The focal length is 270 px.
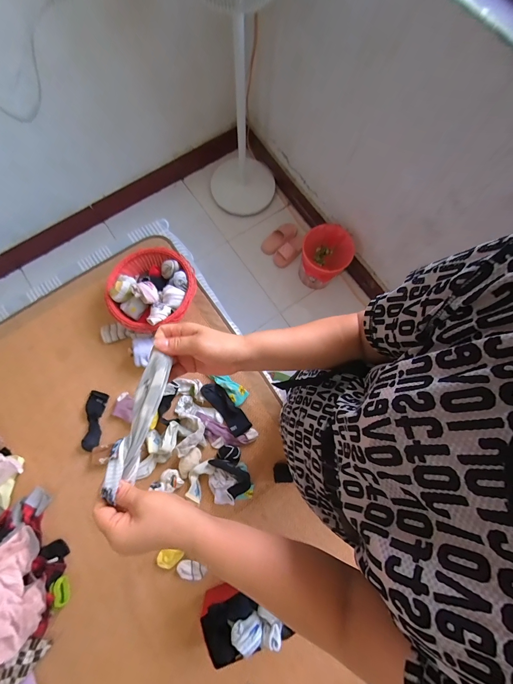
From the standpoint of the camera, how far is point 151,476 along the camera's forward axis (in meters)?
0.84

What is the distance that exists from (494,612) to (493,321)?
18.3cm

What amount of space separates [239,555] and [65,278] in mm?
1052

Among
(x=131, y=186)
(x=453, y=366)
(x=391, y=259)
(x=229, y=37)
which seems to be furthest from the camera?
(x=131, y=186)

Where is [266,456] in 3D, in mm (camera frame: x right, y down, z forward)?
(31, 358, 859)

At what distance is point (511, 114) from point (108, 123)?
1.42m

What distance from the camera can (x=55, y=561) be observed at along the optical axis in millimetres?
782

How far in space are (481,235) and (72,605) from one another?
158.3 centimetres

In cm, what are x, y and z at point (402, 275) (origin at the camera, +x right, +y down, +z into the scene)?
(68.3, -31.3, 128.6)

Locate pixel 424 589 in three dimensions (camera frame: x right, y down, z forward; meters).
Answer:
(0.118, 0.174, 0.193)

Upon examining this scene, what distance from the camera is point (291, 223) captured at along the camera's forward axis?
1.54m

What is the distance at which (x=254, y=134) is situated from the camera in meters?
1.49

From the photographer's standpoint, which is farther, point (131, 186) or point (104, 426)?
point (131, 186)

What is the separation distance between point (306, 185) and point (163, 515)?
5.074ft

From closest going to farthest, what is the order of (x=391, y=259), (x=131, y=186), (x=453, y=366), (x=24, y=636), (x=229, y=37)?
1. (x=453, y=366)
2. (x=24, y=636)
3. (x=229, y=37)
4. (x=391, y=259)
5. (x=131, y=186)

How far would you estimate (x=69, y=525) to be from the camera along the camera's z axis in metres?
0.81

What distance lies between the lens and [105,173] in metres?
1.35

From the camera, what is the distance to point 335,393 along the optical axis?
41.8cm

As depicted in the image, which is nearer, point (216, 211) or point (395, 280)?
point (395, 280)

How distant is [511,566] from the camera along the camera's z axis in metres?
0.17

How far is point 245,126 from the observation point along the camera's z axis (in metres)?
1.40

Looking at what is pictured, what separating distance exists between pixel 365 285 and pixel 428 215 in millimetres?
472

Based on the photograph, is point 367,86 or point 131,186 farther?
point 131,186
